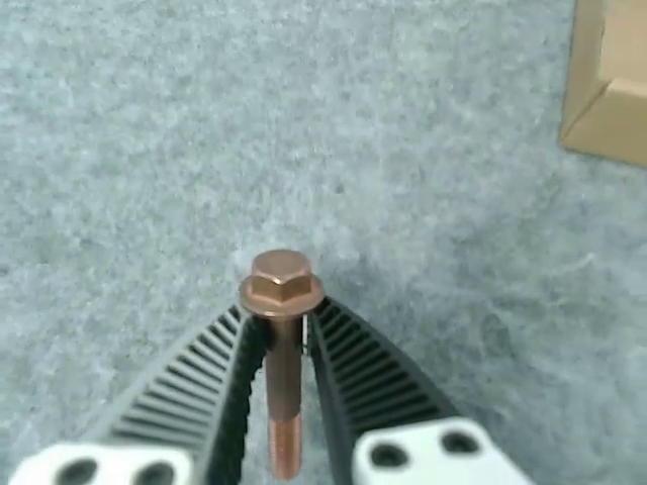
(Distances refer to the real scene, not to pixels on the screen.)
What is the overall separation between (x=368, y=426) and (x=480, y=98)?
0.172 m

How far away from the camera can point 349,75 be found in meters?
0.219

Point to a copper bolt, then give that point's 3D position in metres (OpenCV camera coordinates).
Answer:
(283, 302), at (-0.010, 0.014, 0.115)

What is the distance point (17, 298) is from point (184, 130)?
99 millimetres

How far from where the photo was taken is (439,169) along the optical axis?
195mm

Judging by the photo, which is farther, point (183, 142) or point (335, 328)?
point (183, 142)

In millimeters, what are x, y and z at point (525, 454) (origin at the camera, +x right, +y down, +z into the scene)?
(64, 65, 143)

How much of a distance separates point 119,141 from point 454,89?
0.515ft

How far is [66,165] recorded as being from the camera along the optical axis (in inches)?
8.25

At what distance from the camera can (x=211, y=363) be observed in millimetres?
98

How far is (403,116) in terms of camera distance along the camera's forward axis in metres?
0.207

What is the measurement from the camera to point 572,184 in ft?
0.606

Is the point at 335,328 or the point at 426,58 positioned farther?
the point at 426,58

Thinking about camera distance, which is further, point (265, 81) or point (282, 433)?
point (265, 81)

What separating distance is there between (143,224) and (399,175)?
11.2 centimetres

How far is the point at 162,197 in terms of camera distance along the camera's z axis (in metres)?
0.199

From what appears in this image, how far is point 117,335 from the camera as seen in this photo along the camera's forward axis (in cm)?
17.4

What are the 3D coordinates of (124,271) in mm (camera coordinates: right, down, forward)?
(-80, 10, 186)
